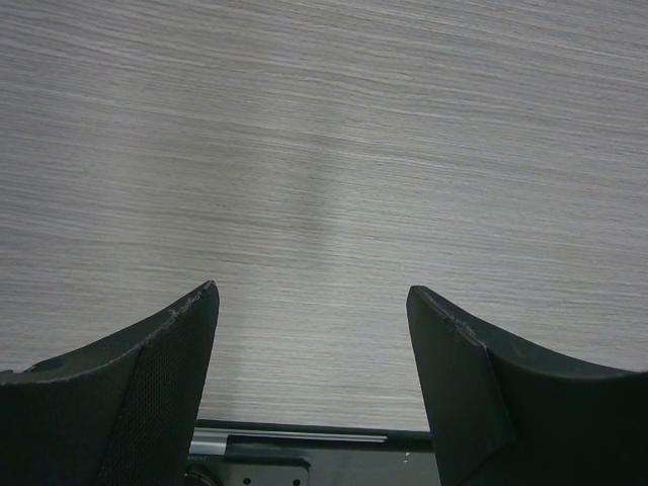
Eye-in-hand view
Prompt: How far is the spot at 332,227 from where the picture was taken?
(A) 49.9 in
(B) 31.0 in
(C) 19.3 in
(D) 12.0 in
Response: D

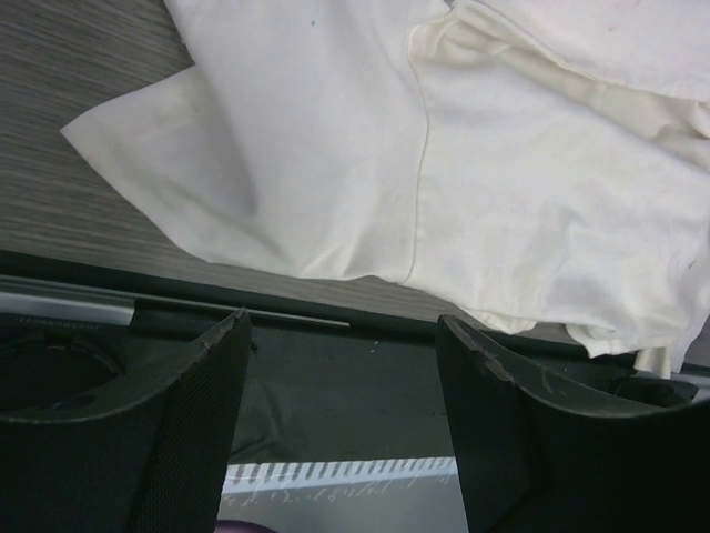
Prompt: How far is the spot at 250,370 from where the picture was taken?
(A) 80.6 in
(B) 20.6 in
(C) 10.4 in
(D) 40.8 in
Response: C

